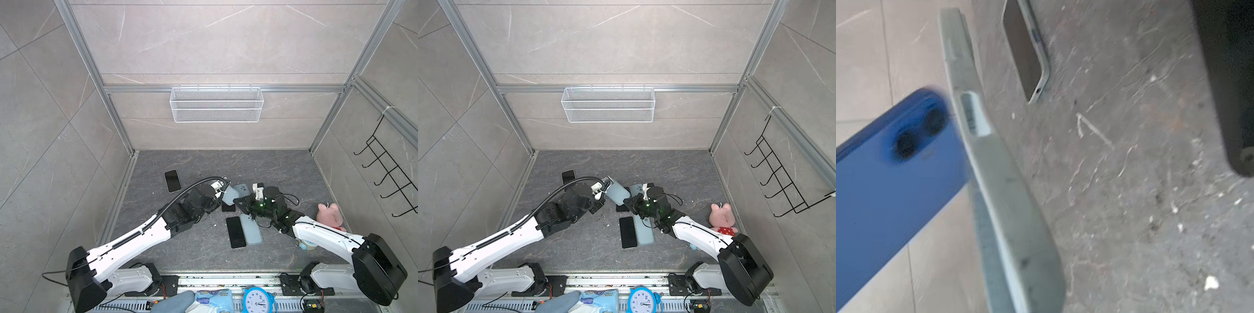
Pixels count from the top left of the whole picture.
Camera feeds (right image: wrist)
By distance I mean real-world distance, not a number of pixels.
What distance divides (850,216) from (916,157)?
0.04m

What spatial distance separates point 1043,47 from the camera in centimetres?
41.7

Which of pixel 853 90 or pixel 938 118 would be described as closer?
pixel 938 118

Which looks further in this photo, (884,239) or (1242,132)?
(1242,132)

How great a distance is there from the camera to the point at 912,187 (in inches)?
6.73

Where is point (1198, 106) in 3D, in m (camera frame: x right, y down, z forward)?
(0.102, -0.032, 0.223)

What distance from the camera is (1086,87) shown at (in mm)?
340

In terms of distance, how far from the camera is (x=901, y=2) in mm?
716

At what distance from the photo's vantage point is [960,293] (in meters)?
0.71

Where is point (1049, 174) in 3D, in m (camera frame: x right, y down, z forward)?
(0.004, 0.021, 0.450)

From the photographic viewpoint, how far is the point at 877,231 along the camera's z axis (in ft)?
0.54

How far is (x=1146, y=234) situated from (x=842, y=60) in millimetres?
662

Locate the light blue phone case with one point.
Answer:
(1008, 204)

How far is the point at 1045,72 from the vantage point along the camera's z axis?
40.7 centimetres

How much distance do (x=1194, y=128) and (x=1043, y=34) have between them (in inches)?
9.85

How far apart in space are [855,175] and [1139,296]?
25.4cm

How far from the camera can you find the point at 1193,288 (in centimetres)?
24.7

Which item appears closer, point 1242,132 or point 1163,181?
point 1242,132
